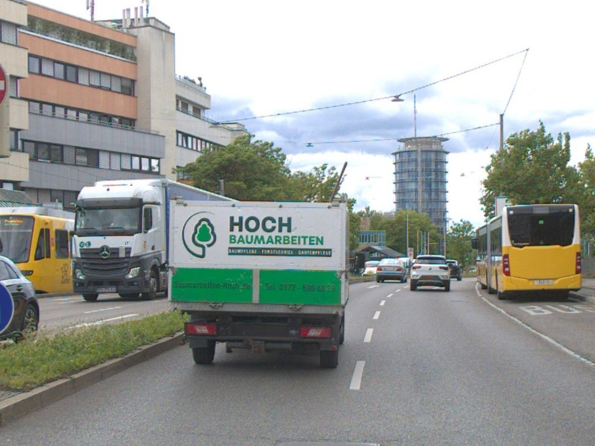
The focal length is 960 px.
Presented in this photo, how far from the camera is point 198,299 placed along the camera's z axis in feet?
36.9

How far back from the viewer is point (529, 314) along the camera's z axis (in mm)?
25056

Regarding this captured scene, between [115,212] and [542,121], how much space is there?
25550 millimetres

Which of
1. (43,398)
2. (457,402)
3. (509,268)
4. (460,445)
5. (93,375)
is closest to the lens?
(460,445)

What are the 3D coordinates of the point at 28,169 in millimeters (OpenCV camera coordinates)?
(-20745, -3947, 74633)

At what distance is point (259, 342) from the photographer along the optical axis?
37.9ft

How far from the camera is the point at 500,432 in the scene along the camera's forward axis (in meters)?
8.48

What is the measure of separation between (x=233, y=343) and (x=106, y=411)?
268 centimetres

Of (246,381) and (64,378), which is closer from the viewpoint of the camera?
(64,378)

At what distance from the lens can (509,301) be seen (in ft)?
103

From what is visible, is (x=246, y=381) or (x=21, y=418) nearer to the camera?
(x=21, y=418)

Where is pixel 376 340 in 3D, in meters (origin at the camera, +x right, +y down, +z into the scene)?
(1.40, 2.00, 17.04)

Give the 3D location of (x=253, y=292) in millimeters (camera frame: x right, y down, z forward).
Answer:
(-512, 768, 11193)

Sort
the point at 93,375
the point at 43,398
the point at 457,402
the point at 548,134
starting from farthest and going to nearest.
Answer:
the point at 548,134 > the point at 93,375 > the point at 457,402 > the point at 43,398

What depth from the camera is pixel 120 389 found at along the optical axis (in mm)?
10626

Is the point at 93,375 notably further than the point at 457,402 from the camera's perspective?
Yes

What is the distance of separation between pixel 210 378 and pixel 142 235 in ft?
68.1

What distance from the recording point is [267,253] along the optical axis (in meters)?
11.2

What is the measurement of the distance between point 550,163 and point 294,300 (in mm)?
40409

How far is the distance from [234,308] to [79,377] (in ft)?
6.37

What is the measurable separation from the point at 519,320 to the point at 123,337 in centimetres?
1201

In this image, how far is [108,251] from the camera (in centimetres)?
3212

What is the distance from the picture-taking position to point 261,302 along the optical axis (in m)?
11.2
